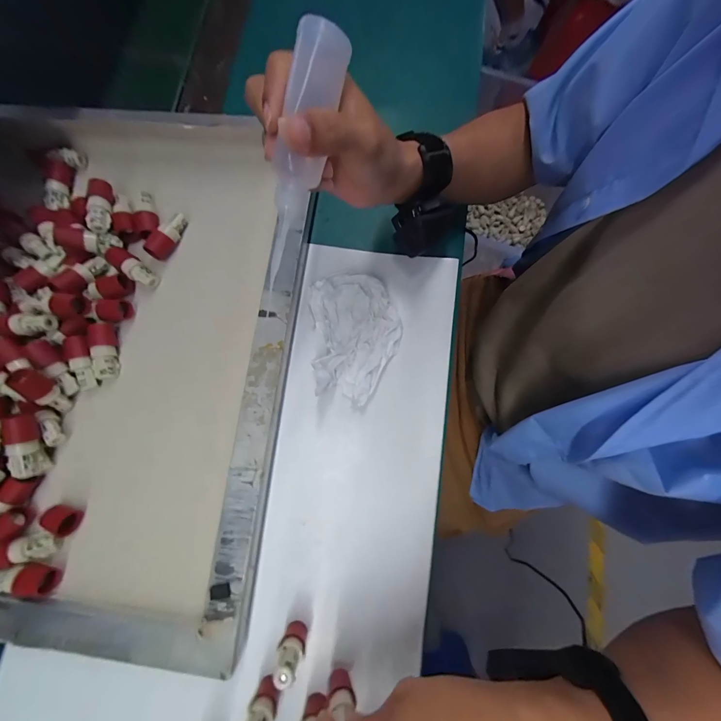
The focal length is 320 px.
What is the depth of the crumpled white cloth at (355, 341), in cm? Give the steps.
Opposite edges: (357, 274), (357, 410)
Real size: about 13.6 cm
Size in pixels = 410 - 274 = 136 px
Distance from the camera = focal length * real size / size in pixels = 320 * 13.6 / 136 = 32.0 cm
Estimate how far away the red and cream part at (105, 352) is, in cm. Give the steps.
Opposite edges: (99, 322), (110, 380)
Real size: about 5.8 cm
Size in pixels = sqrt((110 - 99)^2 + (380 - 322)^2) = 59 px
Distance from the camera = focal length * real size / size in pixels = 320 * 5.8 / 59 = 31.5 cm
